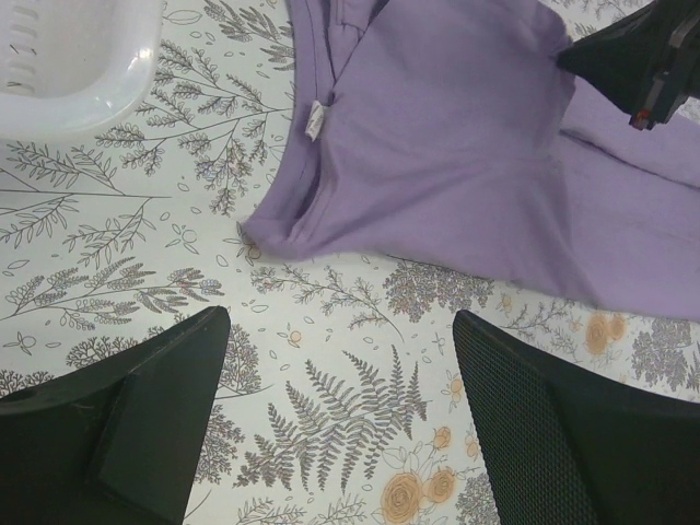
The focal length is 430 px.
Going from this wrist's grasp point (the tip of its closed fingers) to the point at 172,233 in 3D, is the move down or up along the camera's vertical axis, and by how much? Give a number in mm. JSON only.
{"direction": "up", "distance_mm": 37}

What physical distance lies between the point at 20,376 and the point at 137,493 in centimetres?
17.5

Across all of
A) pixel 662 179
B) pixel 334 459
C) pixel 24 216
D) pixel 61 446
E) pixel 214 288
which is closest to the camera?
pixel 61 446

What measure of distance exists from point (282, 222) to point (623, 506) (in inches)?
9.55

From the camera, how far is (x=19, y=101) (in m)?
0.131

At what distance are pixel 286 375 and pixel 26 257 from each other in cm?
16.1

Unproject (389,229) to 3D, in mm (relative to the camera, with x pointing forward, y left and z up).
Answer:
(324, -37, 28)

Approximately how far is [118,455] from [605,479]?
0.273 feet

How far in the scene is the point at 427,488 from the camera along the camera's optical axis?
1.126 feet

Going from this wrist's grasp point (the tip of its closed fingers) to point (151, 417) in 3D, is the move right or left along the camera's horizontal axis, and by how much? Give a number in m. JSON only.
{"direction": "left", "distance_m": 0.040}

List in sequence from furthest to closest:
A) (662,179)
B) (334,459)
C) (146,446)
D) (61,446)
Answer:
(662,179)
(334,459)
(146,446)
(61,446)

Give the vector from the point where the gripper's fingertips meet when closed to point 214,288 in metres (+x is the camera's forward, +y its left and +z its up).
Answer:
(0.113, 0.076, 0.005)

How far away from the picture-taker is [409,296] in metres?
0.337

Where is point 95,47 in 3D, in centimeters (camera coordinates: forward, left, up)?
(15.9, 9.2, 8.2)

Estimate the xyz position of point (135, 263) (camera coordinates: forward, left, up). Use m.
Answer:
(0.241, 0.116, 0.002)

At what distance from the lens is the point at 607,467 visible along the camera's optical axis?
0.063m

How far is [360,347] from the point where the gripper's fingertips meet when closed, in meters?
0.170

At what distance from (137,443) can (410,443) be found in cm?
28.6

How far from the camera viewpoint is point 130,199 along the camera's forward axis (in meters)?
0.240

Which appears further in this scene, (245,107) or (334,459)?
(334,459)

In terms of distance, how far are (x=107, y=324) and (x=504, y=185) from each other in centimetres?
33.2

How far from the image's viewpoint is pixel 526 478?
3.56 inches

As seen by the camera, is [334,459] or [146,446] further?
[334,459]

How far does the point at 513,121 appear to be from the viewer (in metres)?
0.379

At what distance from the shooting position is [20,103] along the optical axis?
0.130 meters

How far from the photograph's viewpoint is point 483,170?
0.373m

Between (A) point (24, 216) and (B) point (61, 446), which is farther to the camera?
(A) point (24, 216)
